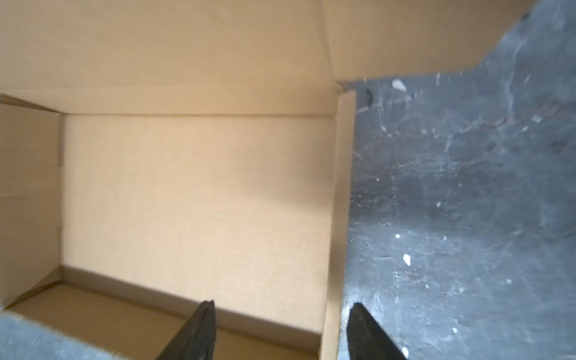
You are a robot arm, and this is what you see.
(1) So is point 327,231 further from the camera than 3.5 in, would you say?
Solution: yes
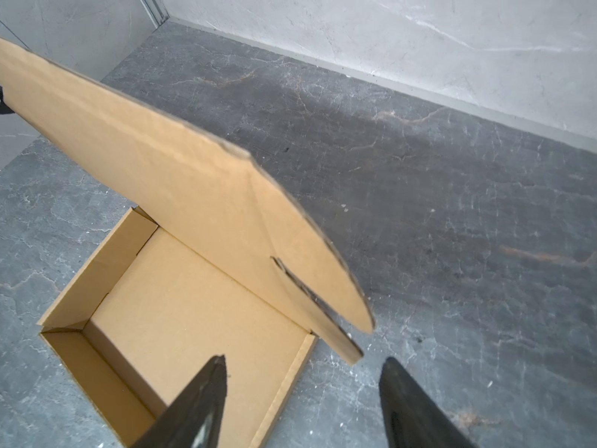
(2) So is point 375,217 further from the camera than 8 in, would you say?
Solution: yes
